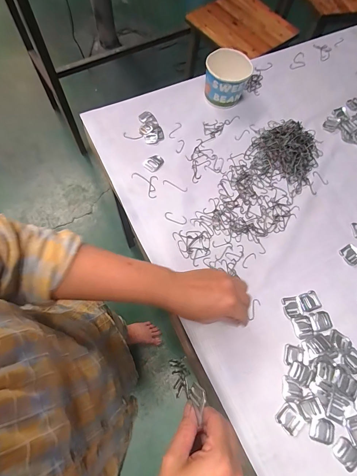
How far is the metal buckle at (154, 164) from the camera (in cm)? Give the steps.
Endpoints: (147, 169), (160, 156)
Actual size ≈ 3.7 cm
Size in the image = √((160 - 147)² + (169 - 156)²) = 18 px
Focal length ≈ 270 px
Depth = focal length × actual size / size in the image = 270 × 3.7 / 18 = 55.5 cm
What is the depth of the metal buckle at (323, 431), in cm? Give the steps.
Endpoints: (324, 418), (324, 444)
Actual size ≈ 3.8 cm
Size in the image = 444 - 418 = 26 px
Depth = focal length × actual size / size in the image = 270 × 3.8 / 26 = 39.5 cm
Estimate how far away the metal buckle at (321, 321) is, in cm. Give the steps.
Endpoints: (318, 311), (325, 331)
Actual size ≈ 3.5 cm
Size in the image = √((325 - 318)² + (331 - 311)²) = 21 px
Depth = focal length × actual size / size in the image = 270 × 3.5 / 21 = 45.0 cm
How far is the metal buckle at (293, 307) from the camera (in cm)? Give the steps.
Endpoints: (289, 297), (294, 318)
Actual size ≈ 3.7 cm
Size in the image = √((294 - 289)² + (318 - 297)²) = 22 px
Depth = focal length × actual size / size in the image = 270 × 3.7 / 22 = 45.4 cm
